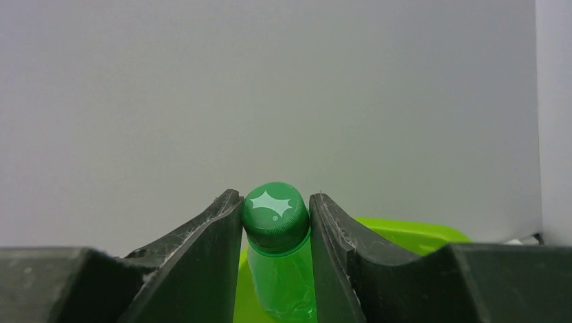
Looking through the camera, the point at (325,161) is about 53.6 centimeters away.
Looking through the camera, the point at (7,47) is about 42.3 centimeters away.
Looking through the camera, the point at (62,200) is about 52.2 centimeters away.
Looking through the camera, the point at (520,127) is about 54.5 centimeters away.
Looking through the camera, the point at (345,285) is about 7.2 centimeters away.
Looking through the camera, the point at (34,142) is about 48.0 centimeters away.
